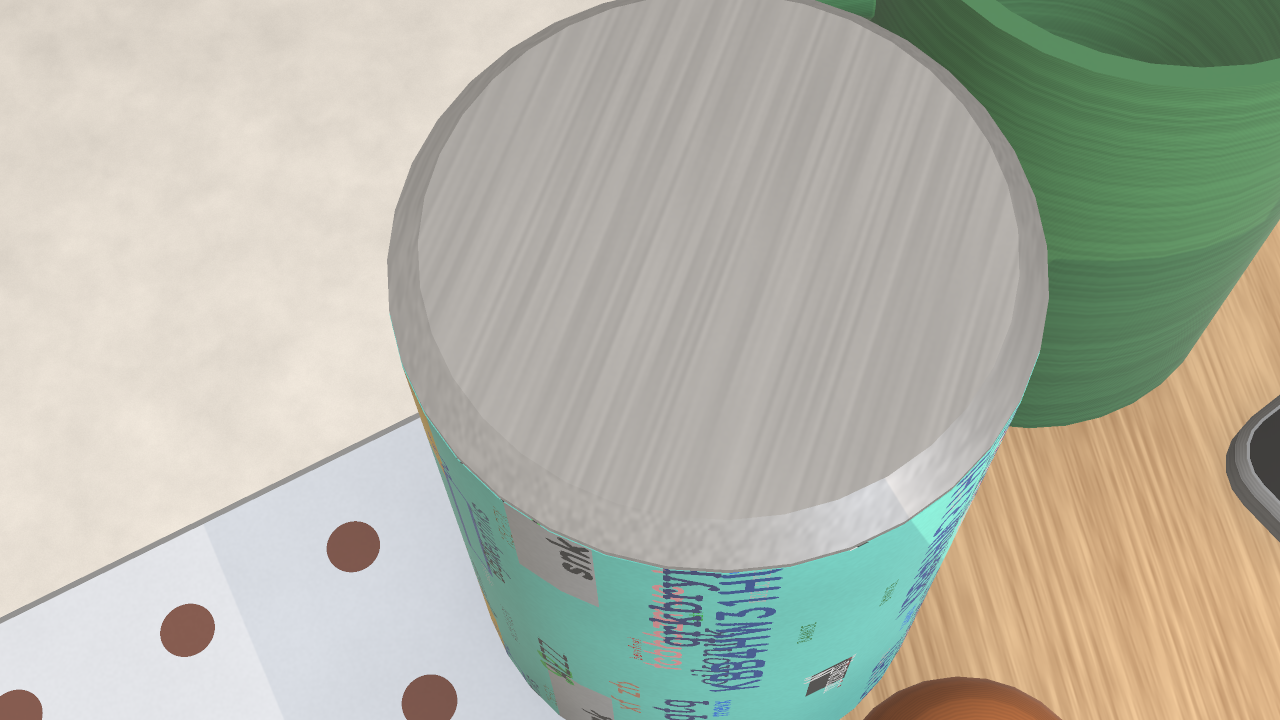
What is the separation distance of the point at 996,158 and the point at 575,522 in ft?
0.206

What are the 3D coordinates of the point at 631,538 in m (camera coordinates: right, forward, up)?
(-0.001, 0.167, -0.018)

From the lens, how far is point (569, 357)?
0.173 meters

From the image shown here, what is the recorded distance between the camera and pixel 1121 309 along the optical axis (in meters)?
0.246

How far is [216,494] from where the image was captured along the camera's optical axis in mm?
1095

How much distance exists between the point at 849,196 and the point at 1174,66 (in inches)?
1.80

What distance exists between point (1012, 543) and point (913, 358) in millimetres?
116

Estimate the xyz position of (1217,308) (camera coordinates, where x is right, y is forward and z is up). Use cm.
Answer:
(9.6, 27.1, 0.9)

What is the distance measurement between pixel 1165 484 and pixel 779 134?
0.132 metres

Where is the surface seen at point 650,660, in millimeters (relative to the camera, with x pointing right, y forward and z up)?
(1, 203, -37)

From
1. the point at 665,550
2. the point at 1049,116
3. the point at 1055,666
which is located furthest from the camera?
the point at 1055,666

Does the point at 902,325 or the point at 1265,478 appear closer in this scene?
the point at 902,325

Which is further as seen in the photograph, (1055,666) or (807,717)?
(1055,666)

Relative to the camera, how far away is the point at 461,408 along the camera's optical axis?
0.172 metres

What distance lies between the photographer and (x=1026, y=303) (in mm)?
177

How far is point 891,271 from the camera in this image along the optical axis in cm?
17.7

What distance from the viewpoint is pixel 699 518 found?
0.543ft

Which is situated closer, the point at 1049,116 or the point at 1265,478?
the point at 1049,116

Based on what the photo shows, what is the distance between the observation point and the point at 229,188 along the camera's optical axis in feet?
3.922

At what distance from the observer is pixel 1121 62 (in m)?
0.195

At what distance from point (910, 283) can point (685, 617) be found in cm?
4.5

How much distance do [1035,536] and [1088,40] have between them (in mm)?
92

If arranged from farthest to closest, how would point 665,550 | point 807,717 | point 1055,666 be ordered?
1. point 1055,666
2. point 807,717
3. point 665,550
